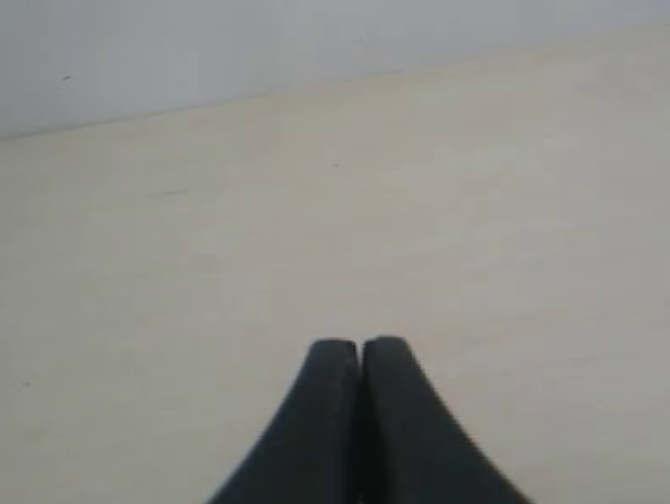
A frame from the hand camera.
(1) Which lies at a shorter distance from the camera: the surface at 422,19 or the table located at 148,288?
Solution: The table located at 148,288.
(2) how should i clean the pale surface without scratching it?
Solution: wipe gently with a soft cloth
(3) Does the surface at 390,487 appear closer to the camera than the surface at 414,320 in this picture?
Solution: Yep.
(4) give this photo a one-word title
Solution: emptiness
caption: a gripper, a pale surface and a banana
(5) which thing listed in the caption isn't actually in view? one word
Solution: banana
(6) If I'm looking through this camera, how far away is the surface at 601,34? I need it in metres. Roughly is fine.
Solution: Around 0.71m.
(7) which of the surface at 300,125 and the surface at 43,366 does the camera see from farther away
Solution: The surface at 300,125.
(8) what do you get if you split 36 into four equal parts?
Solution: nine in each part
